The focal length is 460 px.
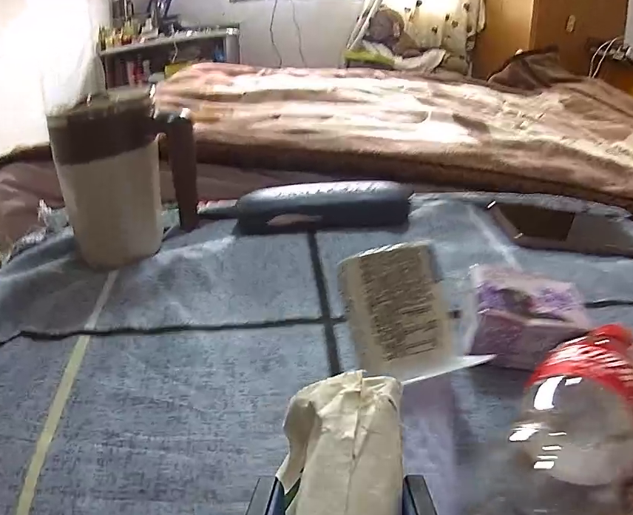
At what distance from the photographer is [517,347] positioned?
23.1 centimetres

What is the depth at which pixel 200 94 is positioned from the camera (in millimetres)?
1240

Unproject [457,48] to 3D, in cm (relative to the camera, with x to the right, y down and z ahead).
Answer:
(82.2, -134.1, 253.1)

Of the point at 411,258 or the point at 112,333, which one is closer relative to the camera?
the point at 411,258

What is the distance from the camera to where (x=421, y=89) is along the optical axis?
61.45 inches

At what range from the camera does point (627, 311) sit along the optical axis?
0.29 meters

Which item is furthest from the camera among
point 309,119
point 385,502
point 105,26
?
point 105,26

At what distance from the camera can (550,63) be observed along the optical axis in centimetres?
189.1

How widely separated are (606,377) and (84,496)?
0.23 metres

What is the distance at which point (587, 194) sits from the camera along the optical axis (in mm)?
754

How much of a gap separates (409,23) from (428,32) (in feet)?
0.44

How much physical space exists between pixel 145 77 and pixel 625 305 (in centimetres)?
261.7

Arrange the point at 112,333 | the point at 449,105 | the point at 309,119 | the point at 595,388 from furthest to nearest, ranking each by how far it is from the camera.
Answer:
the point at 449,105 > the point at 309,119 > the point at 112,333 > the point at 595,388

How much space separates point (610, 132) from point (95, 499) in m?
1.62

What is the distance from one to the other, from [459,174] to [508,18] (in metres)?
1.98

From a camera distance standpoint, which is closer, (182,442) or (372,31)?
(182,442)

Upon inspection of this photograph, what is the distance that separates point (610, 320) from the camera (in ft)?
0.92

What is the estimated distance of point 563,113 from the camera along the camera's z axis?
1.49 m

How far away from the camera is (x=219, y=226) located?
0.39 meters

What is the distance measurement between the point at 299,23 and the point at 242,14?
1.133 feet

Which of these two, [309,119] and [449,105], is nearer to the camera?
[309,119]

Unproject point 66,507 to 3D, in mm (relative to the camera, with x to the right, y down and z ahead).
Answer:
(-114, 103, 158)

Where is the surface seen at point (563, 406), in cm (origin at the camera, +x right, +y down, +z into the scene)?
(9.7, 5.4, 15.3)
